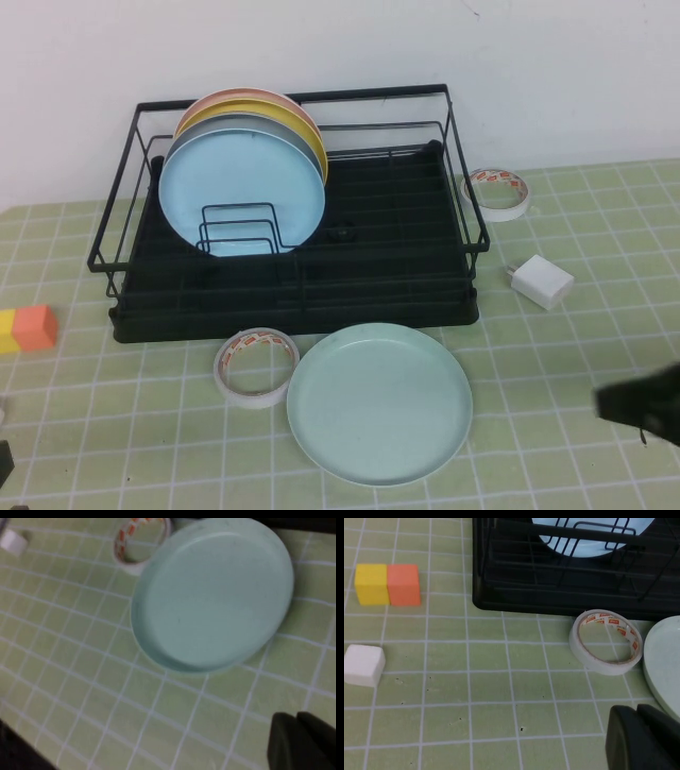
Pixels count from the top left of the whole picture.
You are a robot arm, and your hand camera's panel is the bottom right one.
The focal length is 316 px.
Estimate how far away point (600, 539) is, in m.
0.36
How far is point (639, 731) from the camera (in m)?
0.09
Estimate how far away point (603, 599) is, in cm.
45.5
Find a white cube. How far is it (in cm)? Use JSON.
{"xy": [363, 665], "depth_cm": 33.1}
